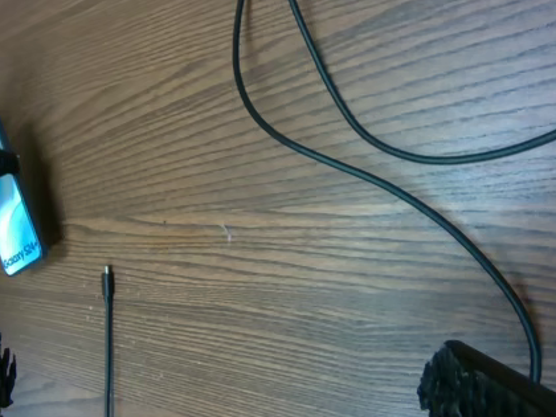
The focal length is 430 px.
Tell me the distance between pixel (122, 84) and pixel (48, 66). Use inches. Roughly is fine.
About 5in

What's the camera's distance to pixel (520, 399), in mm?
About 75mm

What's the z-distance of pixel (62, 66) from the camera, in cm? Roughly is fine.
About 41cm

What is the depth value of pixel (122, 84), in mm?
About 370mm

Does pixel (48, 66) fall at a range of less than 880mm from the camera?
Yep

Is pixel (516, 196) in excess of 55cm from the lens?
Nope

